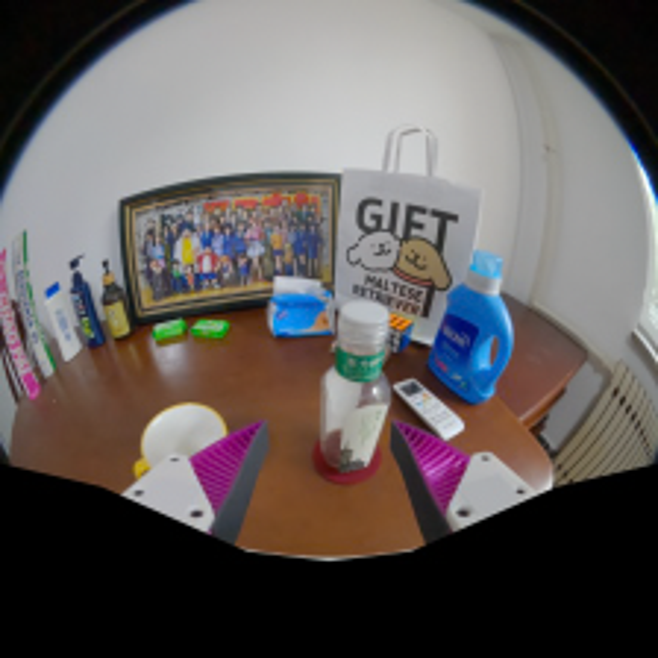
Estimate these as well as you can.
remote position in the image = (430, 409)
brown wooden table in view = yes
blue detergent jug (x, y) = (477, 324)
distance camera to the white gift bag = 466 millimetres
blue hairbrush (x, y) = can't see any blue hairbrush
